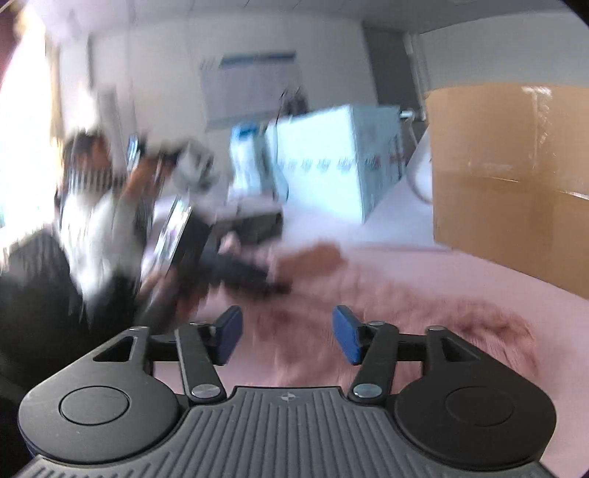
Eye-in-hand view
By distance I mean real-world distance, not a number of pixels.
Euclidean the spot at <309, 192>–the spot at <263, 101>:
241.1 cm
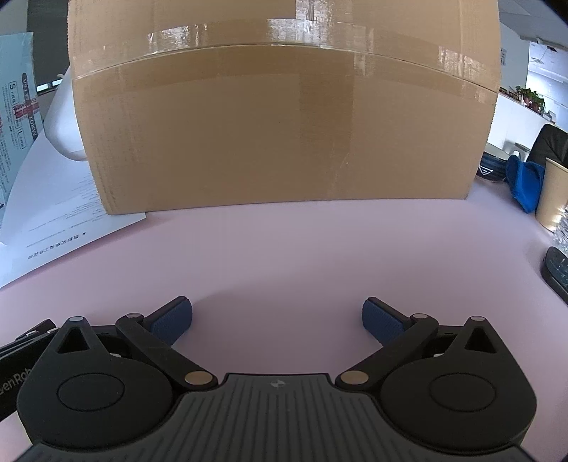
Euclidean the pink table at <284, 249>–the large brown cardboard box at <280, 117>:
10.1 cm
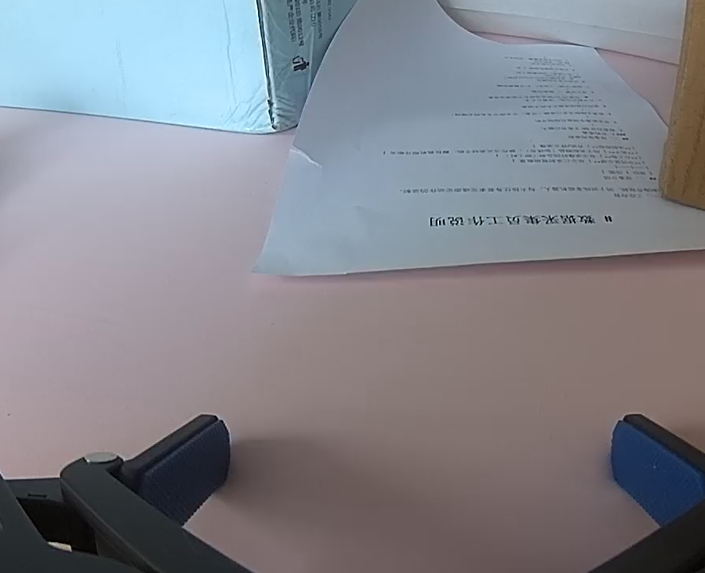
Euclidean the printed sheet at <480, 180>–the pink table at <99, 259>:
16.8 cm
